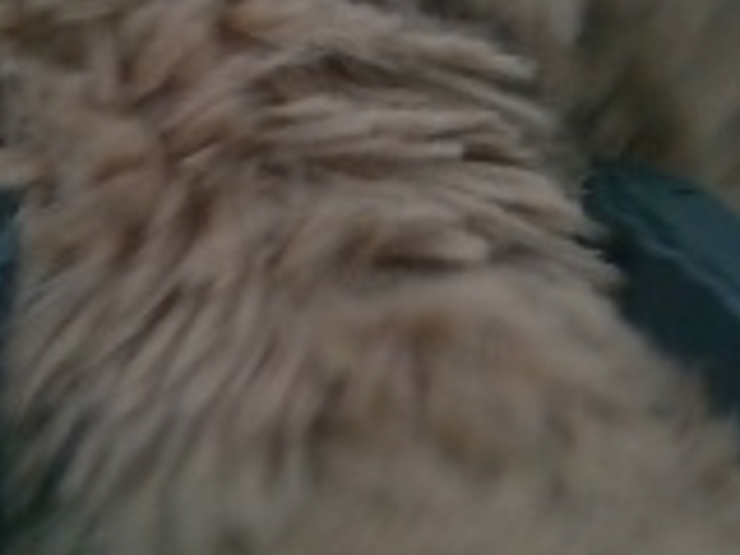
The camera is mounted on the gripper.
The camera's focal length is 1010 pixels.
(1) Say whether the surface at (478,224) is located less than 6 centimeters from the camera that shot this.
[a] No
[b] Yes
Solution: [a]
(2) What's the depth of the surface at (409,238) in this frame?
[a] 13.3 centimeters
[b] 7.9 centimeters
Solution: [b]
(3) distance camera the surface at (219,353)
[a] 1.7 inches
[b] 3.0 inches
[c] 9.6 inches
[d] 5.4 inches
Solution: [b]
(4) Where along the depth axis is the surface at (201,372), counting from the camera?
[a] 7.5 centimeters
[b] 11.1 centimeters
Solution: [a]
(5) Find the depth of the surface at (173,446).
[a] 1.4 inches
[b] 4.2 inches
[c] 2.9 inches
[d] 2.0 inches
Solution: [c]
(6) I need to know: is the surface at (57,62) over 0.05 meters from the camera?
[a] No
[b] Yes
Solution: [b]
